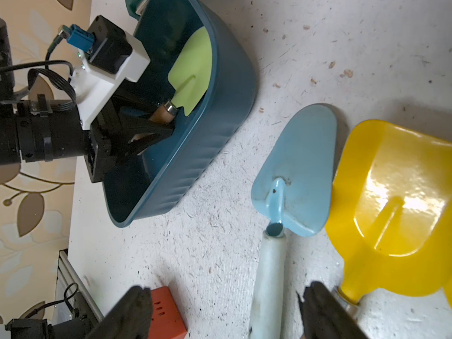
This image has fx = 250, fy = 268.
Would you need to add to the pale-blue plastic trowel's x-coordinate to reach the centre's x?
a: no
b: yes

a

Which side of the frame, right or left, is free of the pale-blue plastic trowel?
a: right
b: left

b

